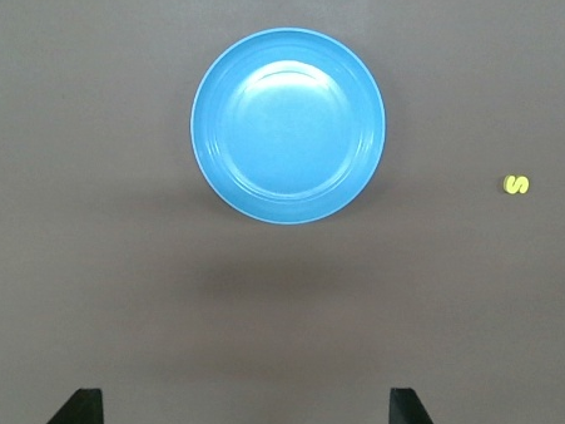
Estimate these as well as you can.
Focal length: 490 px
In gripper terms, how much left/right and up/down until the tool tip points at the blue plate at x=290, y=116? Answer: right: 0.9 inches, up: 5.3 inches
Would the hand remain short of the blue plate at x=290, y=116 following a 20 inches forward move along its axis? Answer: nope
